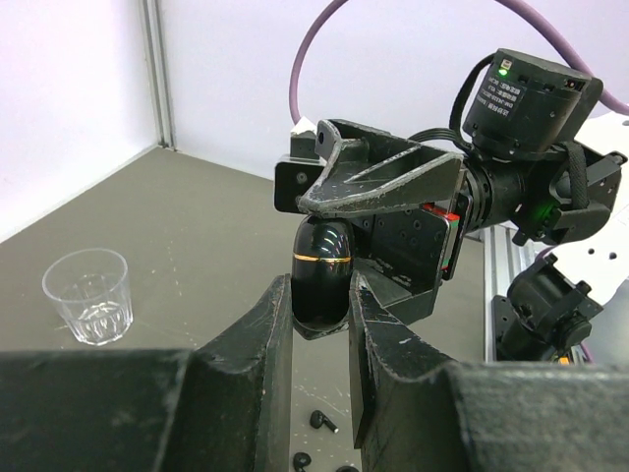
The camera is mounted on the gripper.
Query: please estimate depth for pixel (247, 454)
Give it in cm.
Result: 6.7 centimeters
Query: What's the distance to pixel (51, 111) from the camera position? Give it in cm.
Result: 60.6 centimeters
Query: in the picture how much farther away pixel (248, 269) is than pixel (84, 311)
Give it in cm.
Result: 17.7 centimeters
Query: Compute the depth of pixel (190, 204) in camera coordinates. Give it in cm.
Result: 69.3 centimeters
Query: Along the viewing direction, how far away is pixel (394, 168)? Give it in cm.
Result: 18.4 centimeters
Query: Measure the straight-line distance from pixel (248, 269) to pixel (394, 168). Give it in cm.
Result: 43.4 centimeters
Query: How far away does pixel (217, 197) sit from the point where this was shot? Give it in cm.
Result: 72.1 centimeters
